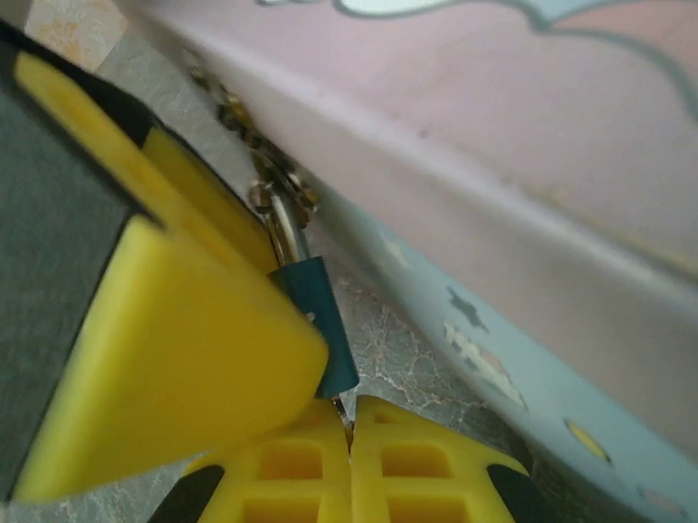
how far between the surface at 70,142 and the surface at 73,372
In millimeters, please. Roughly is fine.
25mm.
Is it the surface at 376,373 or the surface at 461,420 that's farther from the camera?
The surface at 376,373.
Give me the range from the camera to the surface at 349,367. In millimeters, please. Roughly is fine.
85mm.
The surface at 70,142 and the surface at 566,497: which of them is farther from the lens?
The surface at 566,497.
